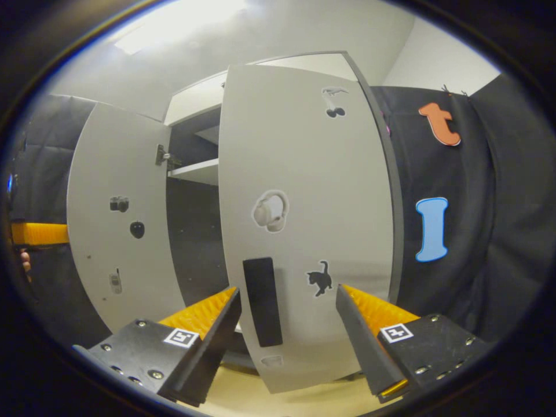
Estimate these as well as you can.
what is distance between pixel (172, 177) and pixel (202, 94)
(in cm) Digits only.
27.0
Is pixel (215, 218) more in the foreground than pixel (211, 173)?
no
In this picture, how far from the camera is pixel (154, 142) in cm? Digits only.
36.0
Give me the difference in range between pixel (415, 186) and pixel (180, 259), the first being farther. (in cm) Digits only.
19.4
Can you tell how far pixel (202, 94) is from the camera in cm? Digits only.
38.2
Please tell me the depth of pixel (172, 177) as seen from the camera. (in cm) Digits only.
43.8
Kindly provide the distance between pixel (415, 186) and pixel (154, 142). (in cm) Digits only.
92.7
